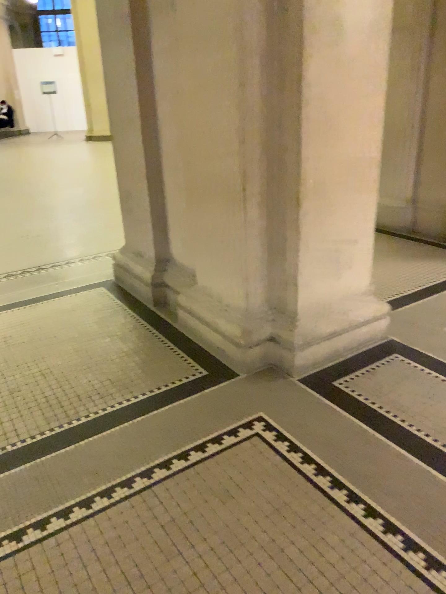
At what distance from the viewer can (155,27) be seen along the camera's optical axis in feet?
8.68

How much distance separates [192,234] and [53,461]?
1427 millimetres

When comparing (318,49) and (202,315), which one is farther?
(202,315)

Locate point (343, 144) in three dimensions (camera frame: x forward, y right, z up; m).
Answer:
(2.35, 0.58, 0.70)

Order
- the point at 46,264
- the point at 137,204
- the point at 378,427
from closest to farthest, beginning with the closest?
the point at 378,427
the point at 137,204
the point at 46,264

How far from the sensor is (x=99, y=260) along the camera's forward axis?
4.39 metres

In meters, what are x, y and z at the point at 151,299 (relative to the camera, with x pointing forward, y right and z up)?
(3.33, -0.48, -0.06)

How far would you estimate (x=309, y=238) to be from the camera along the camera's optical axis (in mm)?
2410

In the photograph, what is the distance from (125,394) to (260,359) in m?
0.70

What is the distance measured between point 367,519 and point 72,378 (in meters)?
1.58

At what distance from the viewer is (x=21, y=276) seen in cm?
403

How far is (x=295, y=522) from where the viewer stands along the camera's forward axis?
1.65 m

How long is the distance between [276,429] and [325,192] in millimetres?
1134

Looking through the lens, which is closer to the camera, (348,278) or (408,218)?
(348,278)

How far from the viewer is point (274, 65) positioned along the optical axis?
2.13 meters

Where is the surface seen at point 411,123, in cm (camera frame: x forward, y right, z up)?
(443, 170, 151)

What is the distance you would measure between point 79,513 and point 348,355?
157 cm

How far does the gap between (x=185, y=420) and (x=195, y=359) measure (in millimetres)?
532

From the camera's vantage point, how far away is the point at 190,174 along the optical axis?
2695mm

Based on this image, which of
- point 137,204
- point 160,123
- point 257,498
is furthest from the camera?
point 137,204

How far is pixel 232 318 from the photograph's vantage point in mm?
2559

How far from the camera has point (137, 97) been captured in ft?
9.74

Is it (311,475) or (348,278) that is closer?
(311,475)
